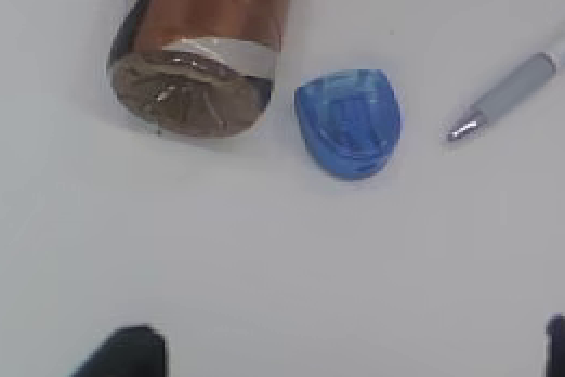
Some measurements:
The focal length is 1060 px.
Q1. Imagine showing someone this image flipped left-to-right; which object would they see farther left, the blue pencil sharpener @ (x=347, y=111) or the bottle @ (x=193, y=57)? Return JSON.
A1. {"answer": "the blue pencil sharpener"}

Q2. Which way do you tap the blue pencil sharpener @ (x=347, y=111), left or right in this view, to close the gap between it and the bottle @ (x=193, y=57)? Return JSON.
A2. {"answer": "left"}

